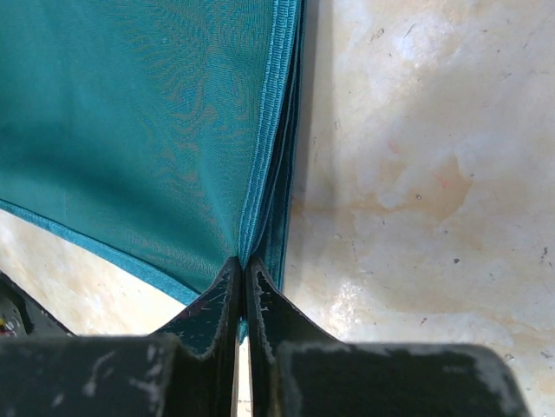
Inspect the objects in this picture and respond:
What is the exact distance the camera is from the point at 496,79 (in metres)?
0.098

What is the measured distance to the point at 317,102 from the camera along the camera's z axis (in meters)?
0.125

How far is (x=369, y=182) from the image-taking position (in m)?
0.127

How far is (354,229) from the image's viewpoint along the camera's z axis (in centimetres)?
13.8

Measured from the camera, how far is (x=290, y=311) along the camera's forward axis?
9.0 cm

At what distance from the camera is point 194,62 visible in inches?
5.64

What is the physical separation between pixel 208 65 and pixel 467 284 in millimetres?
119

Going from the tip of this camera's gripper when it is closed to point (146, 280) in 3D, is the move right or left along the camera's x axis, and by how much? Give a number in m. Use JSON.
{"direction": "left", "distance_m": 0.054}

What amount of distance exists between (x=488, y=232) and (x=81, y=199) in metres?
0.184

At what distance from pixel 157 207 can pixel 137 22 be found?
0.082m

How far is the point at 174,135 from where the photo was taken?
0.164 m

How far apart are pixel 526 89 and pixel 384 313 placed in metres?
0.089

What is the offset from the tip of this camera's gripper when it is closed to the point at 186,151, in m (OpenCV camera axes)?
(-0.027, -0.047, 0.015)

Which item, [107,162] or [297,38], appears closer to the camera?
[297,38]

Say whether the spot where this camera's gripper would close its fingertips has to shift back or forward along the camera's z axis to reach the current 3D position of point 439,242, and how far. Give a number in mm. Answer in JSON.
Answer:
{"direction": "back", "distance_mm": 25}

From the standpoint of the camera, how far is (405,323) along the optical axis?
0.144 metres

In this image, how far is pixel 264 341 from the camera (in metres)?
0.069

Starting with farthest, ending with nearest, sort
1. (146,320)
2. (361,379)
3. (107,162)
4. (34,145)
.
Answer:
(146,320)
(34,145)
(107,162)
(361,379)

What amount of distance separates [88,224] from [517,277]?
0.186 meters

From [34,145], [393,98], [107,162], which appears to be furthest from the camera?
[34,145]

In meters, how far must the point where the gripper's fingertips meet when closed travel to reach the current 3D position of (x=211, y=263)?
0.029

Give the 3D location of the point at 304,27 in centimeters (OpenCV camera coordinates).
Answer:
(0.8, -5.6, 11.7)

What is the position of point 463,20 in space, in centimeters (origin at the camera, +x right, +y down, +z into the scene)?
(4.6, -4.7, 9.6)

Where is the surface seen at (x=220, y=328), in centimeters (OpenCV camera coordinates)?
(-1.2, 2.5, 7.8)

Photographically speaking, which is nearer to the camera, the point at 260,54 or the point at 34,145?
the point at 260,54

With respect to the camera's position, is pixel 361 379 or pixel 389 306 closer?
pixel 361 379

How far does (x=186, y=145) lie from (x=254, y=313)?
0.097 m
